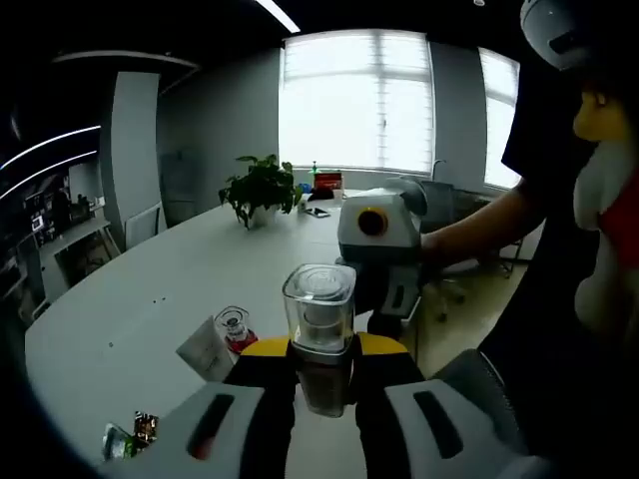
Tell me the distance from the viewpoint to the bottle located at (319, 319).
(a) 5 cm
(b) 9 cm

(b) 9 cm

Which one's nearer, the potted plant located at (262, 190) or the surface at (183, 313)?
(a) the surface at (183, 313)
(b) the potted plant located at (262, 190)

(a) the surface at (183, 313)

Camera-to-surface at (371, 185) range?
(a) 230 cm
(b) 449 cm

(a) 230 cm

